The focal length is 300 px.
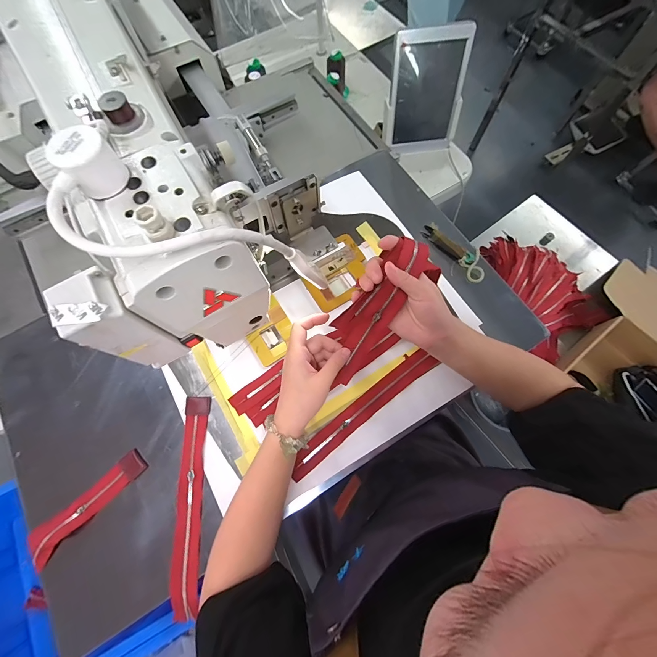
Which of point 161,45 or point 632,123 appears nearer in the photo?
point 161,45

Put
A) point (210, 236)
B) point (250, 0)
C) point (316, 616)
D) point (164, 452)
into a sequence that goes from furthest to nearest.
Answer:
point (250, 0) → point (164, 452) → point (316, 616) → point (210, 236)

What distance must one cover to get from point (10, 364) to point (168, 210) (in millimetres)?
449

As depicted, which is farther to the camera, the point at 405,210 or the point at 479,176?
the point at 479,176

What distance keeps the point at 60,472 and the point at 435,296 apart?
56.3 centimetres

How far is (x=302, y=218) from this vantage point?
0.487 m

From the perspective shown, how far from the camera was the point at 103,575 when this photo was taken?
1.275 feet

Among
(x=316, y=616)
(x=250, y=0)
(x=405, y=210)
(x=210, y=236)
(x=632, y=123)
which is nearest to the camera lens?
(x=210, y=236)

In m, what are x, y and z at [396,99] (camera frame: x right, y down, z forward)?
(0.143, -0.478, 0.622)

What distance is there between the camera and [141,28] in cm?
56.9

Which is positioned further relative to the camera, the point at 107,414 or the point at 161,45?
the point at 161,45

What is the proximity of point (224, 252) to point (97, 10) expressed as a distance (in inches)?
14.16

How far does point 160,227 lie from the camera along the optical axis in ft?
0.704

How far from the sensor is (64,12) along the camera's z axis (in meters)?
0.331

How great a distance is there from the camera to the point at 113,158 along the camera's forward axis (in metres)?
0.227

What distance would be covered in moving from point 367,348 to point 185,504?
1.053 feet

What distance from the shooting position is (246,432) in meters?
0.428

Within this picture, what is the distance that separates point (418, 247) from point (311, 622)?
37.6 cm

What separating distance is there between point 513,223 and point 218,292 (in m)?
0.889

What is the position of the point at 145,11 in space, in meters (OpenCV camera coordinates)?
(-0.363, -0.628, 0.590)

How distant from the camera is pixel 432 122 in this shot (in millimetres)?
662

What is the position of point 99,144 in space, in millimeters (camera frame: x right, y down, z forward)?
(-168, -135, 219)

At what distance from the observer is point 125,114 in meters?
0.259
